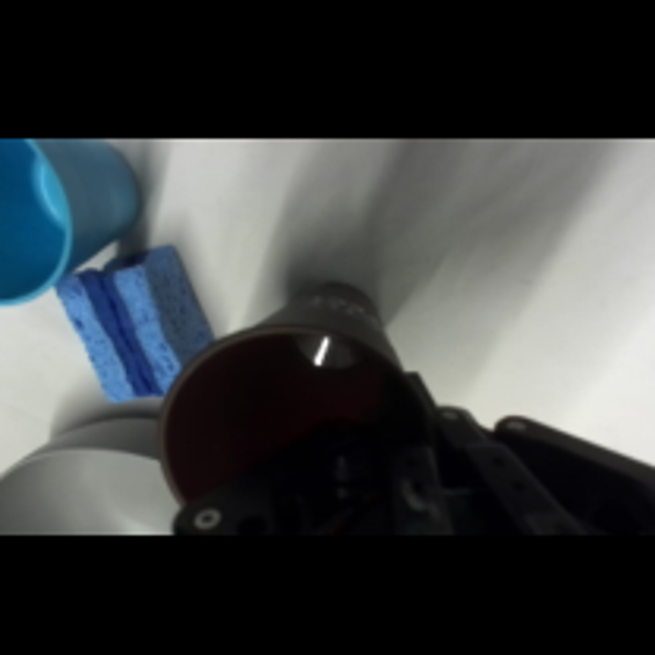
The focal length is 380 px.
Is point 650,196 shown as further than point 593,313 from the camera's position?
No

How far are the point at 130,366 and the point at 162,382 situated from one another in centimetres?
1.7

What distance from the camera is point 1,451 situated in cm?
29.1

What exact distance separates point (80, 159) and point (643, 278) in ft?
0.994

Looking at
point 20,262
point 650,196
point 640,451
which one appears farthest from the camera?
point 640,451

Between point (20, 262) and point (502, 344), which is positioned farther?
point (502, 344)

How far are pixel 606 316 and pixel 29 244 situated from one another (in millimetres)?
333

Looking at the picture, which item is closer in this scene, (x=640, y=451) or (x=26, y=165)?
(x=26, y=165)

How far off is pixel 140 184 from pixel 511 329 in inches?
9.32

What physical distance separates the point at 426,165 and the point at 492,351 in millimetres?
124

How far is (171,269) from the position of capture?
21.6 cm

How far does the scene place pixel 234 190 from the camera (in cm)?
21.6

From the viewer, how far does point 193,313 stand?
0.229 metres

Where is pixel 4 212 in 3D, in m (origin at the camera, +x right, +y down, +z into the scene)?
(-0.163, -0.058, 0.199)

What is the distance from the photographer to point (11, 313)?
0.816 ft

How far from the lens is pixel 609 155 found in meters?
0.203

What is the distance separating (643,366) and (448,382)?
0.427ft

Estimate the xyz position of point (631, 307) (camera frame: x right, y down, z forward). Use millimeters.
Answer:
(190, -13, 234)

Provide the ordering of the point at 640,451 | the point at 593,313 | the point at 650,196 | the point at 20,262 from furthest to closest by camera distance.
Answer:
the point at 640,451 → the point at 593,313 → the point at 650,196 → the point at 20,262

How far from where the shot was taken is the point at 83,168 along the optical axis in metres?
0.161

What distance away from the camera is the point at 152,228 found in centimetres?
22.5

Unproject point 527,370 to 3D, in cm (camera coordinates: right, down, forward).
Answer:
(13.5, 2.9, 25.2)

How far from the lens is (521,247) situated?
222mm
